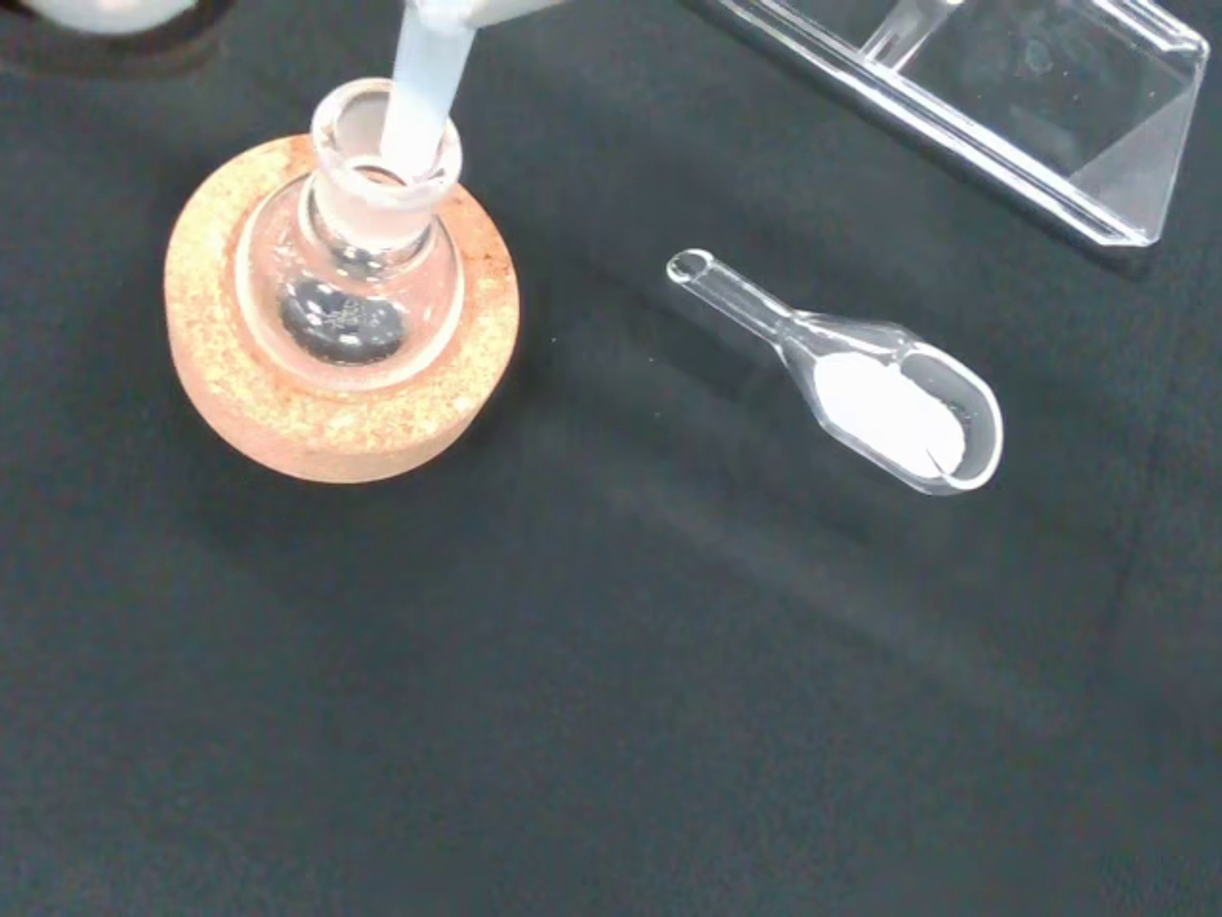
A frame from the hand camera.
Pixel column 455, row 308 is 3.2 centimetres above the tabletop.
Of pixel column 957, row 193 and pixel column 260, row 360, pixel column 957, row 193 is lower.
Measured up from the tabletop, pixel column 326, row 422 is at 2.7 centimetres.
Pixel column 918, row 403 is 1.7 centimetres above the tabletop.
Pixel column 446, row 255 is 4.2 centimetres above the tabletop.
